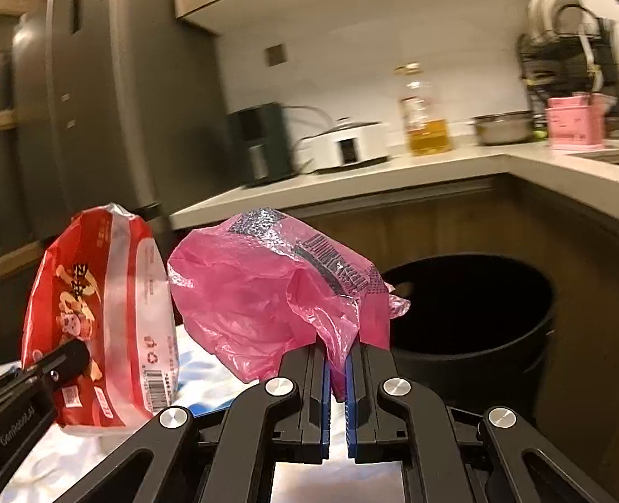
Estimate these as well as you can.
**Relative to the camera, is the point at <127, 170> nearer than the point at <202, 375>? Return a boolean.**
false

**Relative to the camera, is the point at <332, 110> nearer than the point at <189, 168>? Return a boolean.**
false

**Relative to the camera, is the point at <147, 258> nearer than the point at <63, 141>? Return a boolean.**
true

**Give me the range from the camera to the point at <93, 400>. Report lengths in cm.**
15.1 centimeters

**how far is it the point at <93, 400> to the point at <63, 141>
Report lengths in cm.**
112.1 centimeters

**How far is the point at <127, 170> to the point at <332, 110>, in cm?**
85.4 centimeters

